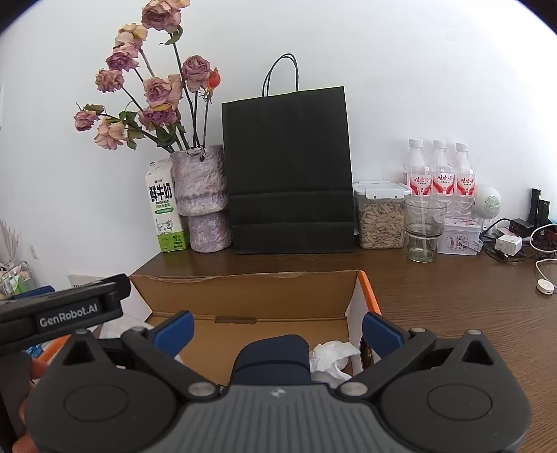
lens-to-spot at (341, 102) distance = 16.2 inches
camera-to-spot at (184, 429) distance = 1.6 inches
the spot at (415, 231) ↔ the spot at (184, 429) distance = 19.4 inches
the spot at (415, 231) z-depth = 17.4 inches
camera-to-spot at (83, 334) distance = 2.8 inches
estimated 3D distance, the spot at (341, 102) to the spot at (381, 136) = 6.5 inches
